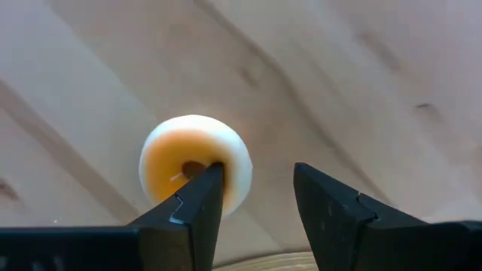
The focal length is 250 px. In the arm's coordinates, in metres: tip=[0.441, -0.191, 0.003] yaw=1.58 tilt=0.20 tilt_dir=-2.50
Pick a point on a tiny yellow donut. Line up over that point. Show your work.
Tiny yellow donut: at (191, 141)
Going straight down, the gripper lands at: (264, 170)
Gap right in the image ≈ -0.029 m
Gap up in the image ≈ 0.018 m
Image right, in the arm's axes = (cos(yaw), sin(yaw)) = (cos(1.58), sin(1.58)) = (-0.009, 1.000)
Image up, in the arm's axes = (-sin(yaw), cos(yaw)) = (-1.000, -0.009)
Move = gap right × image right + gap up × image up = -0.029 × (-0.009, 1.000) + 0.018 × (-1.000, -0.009) = (-0.018, -0.029) m
New position = tip + move = (0.441, -0.191) + (-0.018, -0.029) = (0.423, -0.220) m
Distance to move = √((-0.018)² + (-0.029)²) = 0.034 m
Lined up before the move (within 0.02 m)? 0.034 ≥ 0.02, so no
